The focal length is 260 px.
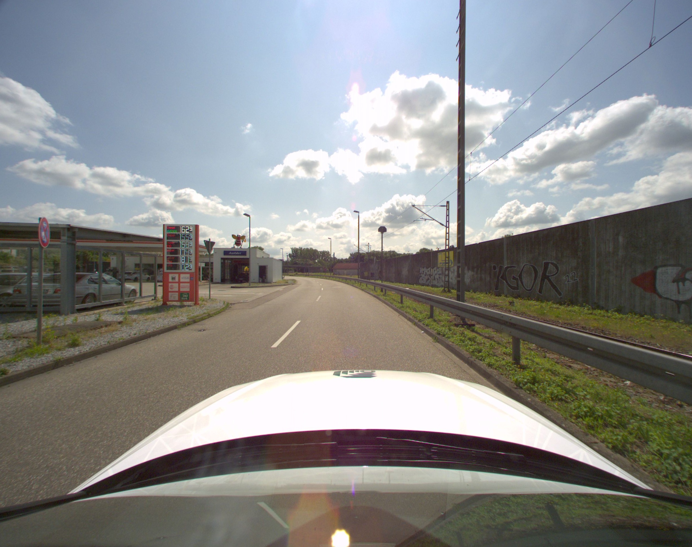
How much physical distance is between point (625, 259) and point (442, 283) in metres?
17.0

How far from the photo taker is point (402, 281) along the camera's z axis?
38.2 metres

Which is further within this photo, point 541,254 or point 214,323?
point 541,254

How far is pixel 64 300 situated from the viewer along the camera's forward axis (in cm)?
842

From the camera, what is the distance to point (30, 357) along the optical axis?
4.61 meters

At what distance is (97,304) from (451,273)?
25.0 metres

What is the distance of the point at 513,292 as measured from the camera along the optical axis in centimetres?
1686

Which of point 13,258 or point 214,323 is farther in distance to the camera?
point 13,258

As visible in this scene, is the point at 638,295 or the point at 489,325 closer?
the point at 489,325

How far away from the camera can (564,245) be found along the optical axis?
13071mm

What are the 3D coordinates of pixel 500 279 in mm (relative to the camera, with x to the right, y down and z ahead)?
(10482, 506, 18121)

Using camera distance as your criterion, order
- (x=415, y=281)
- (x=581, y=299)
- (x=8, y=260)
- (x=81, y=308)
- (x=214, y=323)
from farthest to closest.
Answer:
(x=8, y=260), (x=415, y=281), (x=581, y=299), (x=81, y=308), (x=214, y=323)

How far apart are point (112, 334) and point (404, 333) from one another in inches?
280

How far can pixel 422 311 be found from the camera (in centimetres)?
921

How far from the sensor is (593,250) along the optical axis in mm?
11569

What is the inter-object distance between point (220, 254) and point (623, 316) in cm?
3606

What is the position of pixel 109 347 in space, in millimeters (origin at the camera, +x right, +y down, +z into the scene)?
(-5136, 1588, 5520)

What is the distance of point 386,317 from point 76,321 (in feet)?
30.1

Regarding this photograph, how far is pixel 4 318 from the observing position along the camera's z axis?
7653 millimetres

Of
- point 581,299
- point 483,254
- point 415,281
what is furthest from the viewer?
point 415,281

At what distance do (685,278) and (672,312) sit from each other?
120 centimetres

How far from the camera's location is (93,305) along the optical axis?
9529 mm

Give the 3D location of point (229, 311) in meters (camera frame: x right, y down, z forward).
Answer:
(-5.13, 1.65, 10.93)
